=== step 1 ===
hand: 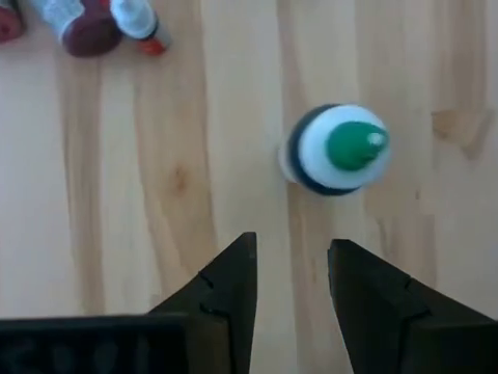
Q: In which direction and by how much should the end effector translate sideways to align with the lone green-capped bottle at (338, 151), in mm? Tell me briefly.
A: Maybe 11 millimetres right.
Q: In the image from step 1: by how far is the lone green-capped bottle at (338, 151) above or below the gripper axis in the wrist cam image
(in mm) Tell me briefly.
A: Roughly 32 millimetres up.
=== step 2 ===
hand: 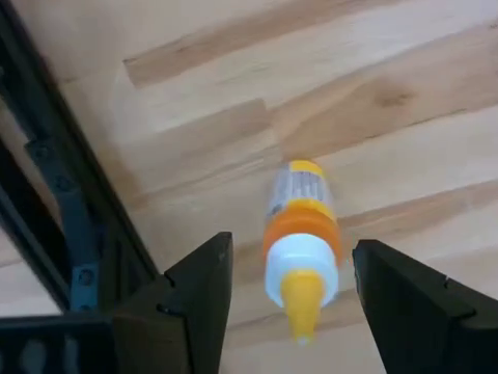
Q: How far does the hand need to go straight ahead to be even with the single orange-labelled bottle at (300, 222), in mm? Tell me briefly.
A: That'd be 19 millimetres.
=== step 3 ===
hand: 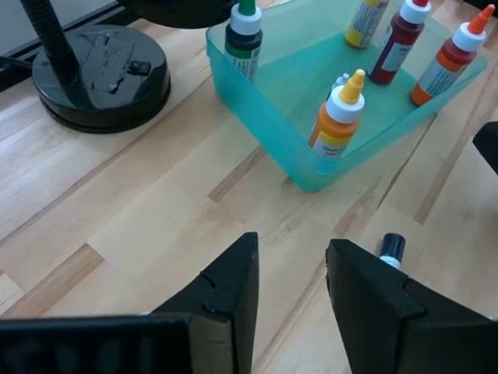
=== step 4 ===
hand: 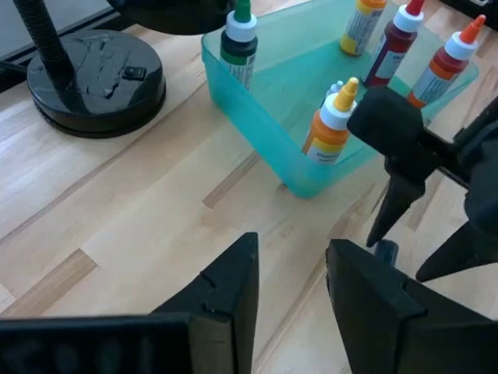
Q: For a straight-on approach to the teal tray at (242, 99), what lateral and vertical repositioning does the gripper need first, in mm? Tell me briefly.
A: 33 millimetres left and 29 millimetres up should do it.
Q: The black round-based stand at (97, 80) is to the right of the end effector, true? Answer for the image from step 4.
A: Nope
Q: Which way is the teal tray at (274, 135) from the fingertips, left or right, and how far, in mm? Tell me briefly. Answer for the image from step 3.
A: That's 4 millimetres left.
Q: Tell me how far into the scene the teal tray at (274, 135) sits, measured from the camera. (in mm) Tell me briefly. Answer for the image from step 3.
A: Looks like 307 millimetres.
